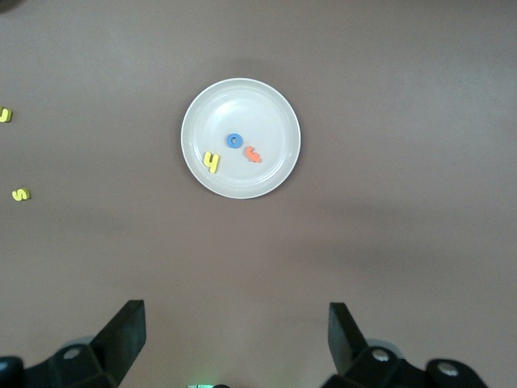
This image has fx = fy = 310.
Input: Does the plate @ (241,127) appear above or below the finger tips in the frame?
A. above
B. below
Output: A
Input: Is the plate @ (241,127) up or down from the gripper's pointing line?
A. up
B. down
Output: A
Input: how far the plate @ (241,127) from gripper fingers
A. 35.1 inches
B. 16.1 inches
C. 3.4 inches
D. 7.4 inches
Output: B
